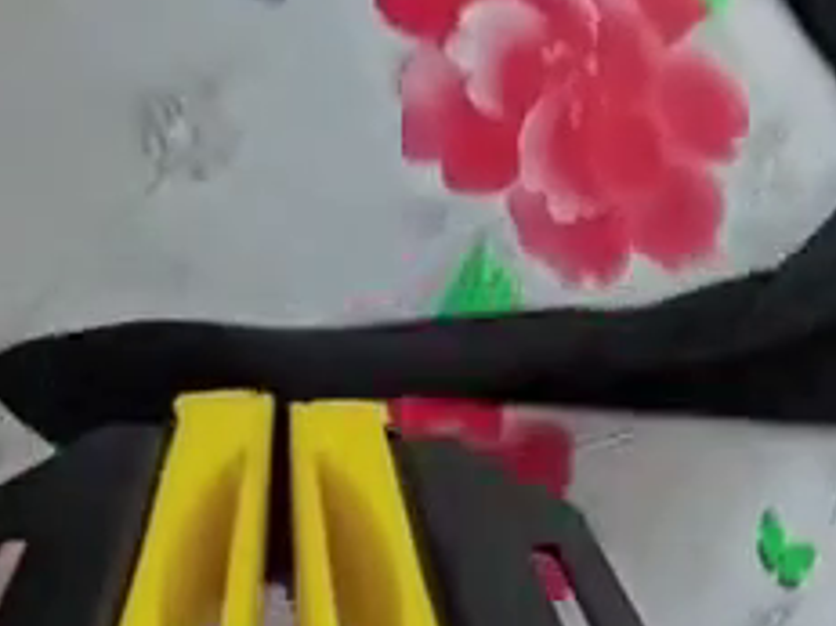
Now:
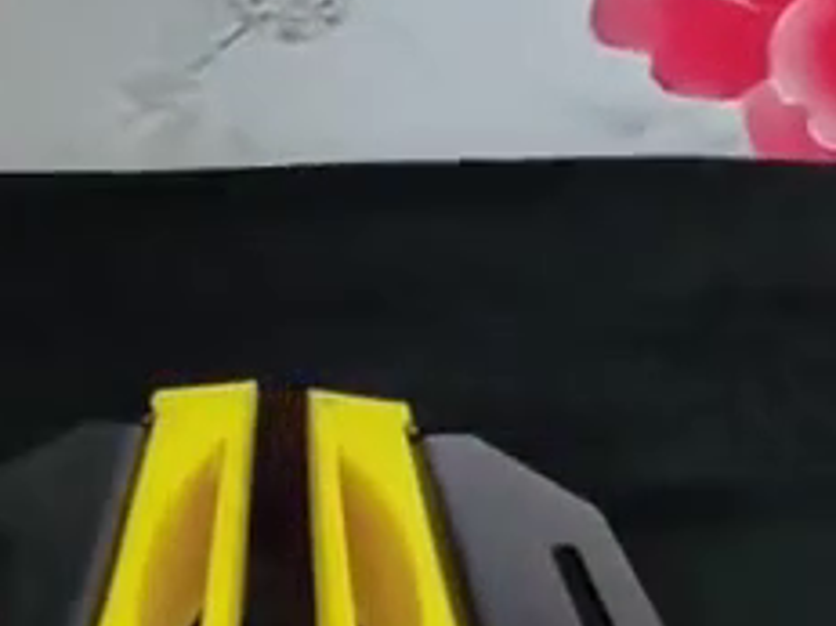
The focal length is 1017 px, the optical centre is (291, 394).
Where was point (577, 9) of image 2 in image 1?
[390, 132]
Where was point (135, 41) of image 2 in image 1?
[78, 183]
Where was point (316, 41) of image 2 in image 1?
[216, 179]
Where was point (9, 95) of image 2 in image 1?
out of view
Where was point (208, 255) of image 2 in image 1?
[164, 354]
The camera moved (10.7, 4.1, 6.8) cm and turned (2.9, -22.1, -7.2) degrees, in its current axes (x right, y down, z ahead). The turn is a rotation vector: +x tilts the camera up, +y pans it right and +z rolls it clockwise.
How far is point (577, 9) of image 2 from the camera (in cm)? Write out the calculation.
Same point in image 1: (390, 132)
Lens distortion: too large to triangulate
Depth by eye ≈ 26.3 cm
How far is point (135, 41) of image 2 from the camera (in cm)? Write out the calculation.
Same point in image 1: (78, 183)
Lens distortion: too large to triangulate
Depth by eye ≈ 25.8 cm
